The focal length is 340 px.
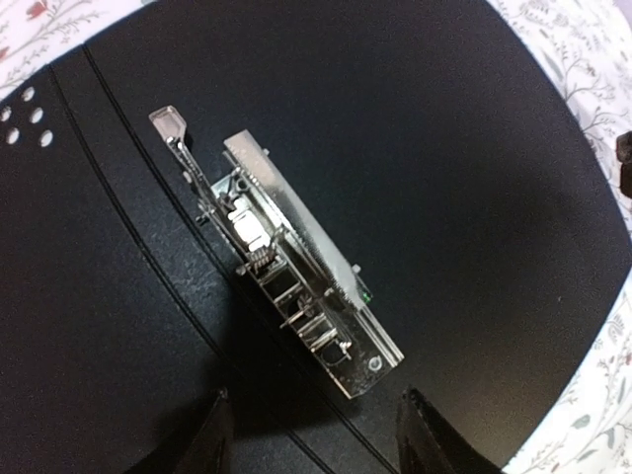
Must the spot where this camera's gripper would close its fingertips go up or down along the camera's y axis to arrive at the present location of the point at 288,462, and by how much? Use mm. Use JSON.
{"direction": "down", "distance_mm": 41}

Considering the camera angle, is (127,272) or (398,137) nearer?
(127,272)

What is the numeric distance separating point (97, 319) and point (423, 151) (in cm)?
15.5

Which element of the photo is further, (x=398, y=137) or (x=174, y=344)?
(x=398, y=137)

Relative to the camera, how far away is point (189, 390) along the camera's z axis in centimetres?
11.2

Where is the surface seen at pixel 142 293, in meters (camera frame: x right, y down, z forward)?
(-0.064, 0.023, 0.114)

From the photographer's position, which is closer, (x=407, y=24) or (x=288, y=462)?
(x=288, y=462)

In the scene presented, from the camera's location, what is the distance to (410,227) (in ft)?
0.454

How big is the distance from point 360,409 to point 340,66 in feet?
0.493

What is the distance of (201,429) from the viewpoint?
68 millimetres

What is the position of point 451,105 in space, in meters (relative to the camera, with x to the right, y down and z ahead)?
(0.070, -0.064, 0.153)

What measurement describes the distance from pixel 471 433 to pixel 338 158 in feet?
0.475

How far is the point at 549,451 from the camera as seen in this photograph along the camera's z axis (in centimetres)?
14.1

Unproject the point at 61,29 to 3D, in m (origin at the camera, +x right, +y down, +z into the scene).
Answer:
(-0.130, -0.105, 0.118)

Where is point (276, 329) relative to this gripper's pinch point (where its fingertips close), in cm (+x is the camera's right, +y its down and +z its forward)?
(-1.4, -1.6, 2.9)

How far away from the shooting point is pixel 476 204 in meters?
0.147

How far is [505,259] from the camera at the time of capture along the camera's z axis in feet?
0.482

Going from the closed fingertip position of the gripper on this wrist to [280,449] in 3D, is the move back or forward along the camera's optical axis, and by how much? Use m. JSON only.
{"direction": "forward", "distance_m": 0.023}

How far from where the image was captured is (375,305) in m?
0.131

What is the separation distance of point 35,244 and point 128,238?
45 mm

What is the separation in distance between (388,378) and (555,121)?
0.188m

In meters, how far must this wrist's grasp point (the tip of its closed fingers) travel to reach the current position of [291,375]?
0.029

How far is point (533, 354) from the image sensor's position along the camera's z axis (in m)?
0.145

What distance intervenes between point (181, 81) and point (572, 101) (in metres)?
0.252

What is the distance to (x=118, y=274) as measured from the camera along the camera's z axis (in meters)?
0.113
